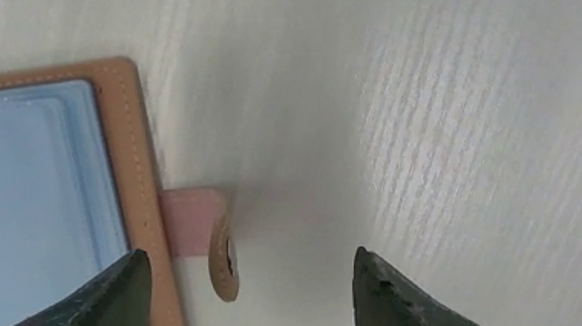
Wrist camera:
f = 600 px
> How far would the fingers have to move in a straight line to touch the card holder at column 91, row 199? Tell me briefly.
My estimate: 57 mm.
